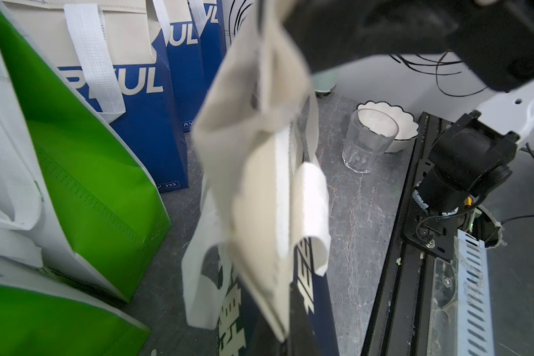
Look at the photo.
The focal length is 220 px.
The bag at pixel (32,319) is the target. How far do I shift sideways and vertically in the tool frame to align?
left: 150 millimetres, down: 49 millimetres
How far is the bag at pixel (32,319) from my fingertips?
158 millimetres
